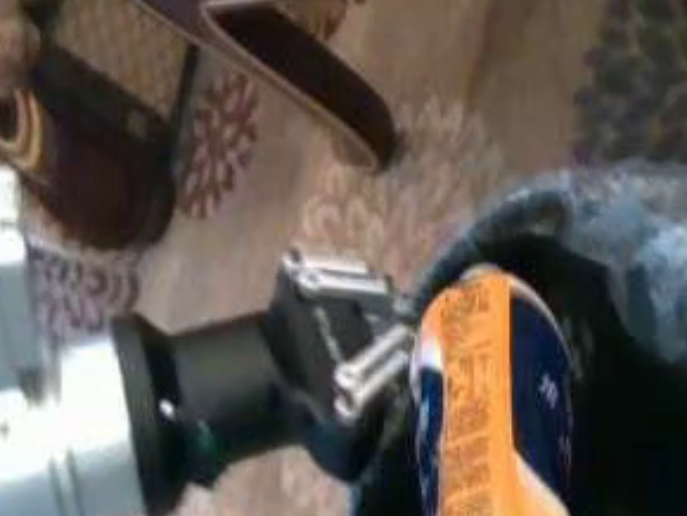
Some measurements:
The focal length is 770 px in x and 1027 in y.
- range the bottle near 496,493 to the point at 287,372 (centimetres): 16
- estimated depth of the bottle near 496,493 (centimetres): 20
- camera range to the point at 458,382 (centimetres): 24
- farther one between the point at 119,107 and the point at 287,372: point at 119,107
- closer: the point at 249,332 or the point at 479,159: point at 249,332
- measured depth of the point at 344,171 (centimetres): 116
